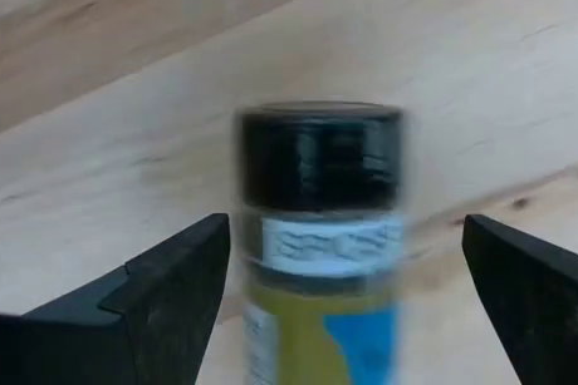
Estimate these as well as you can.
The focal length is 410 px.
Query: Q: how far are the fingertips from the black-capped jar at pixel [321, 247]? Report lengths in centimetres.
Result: 2.2 cm
